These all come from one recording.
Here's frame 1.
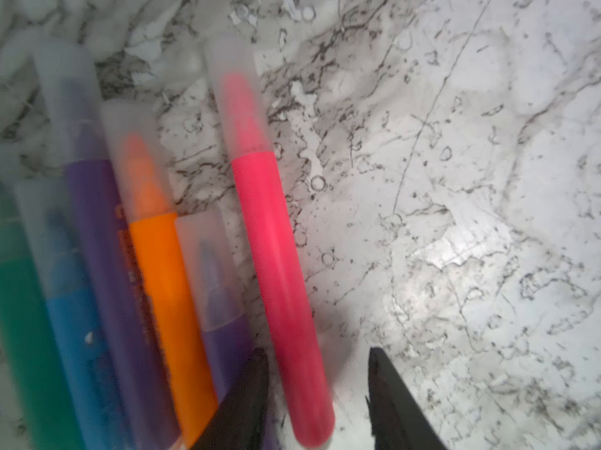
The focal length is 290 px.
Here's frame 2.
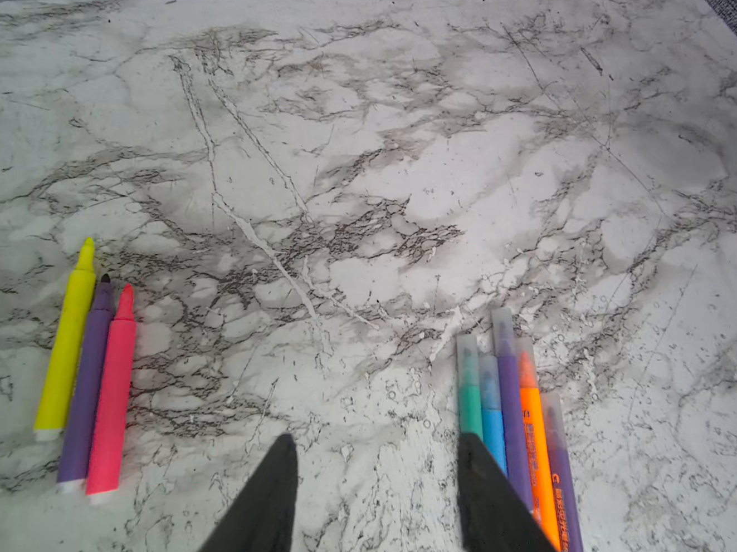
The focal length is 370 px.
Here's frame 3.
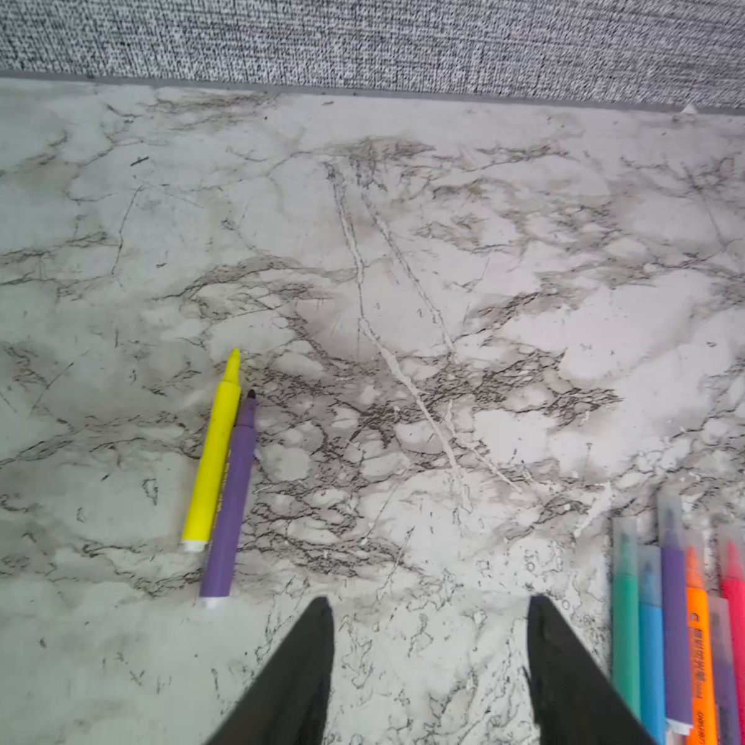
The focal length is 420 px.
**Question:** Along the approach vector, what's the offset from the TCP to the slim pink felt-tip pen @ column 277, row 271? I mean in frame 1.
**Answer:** 0.5 inches

